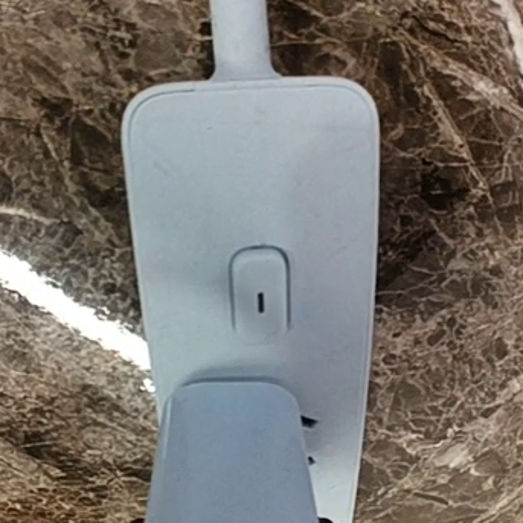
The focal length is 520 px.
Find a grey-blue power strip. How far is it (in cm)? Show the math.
Pixel: (249, 215)
Endpoints: (131, 220), (376, 225)
Span in the image = sqrt((376 - 131)**2 + (225 - 220)**2) = 245 px
Actual span ~ 4.3 cm
Depth = focal length * actual span / span in the image = 520 * 4.3 / 245 = 9.1 cm
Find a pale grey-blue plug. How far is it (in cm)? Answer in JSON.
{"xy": [231, 505], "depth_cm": 7.0}
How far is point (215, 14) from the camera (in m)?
0.086
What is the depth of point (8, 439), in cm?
13.8
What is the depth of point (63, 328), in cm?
12.5
